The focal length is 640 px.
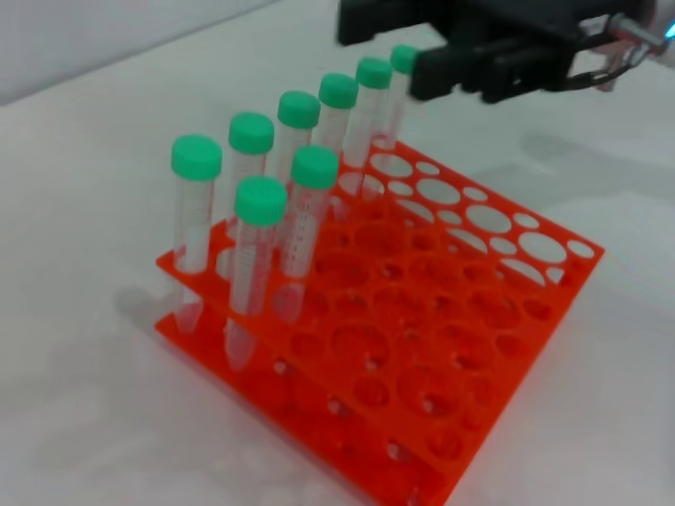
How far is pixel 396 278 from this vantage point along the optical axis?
341 millimetres

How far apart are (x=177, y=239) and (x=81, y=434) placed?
0.093m

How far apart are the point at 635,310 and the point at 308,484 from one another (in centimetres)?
26.5

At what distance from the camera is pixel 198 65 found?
22.46 inches

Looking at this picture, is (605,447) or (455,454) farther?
(605,447)

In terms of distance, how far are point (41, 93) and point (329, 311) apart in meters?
0.316

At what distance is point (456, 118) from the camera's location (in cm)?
60.6

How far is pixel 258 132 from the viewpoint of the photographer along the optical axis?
0.889 feet

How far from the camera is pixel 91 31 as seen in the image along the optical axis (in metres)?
0.522

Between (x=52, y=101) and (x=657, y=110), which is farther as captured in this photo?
(x=657, y=110)

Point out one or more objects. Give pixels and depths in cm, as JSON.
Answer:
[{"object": "orange test tube rack", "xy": [454, 317], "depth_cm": 31.9}]

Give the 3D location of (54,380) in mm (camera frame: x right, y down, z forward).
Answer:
(-126, 57, 297)

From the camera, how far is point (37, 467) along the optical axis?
0.865ft

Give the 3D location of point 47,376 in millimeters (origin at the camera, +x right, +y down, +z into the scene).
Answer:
(-129, 55, 297)

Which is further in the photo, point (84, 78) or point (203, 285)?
point (84, 78)

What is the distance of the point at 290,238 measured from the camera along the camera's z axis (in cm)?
29.3

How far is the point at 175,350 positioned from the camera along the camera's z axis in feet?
1.063

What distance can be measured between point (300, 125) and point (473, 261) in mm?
128
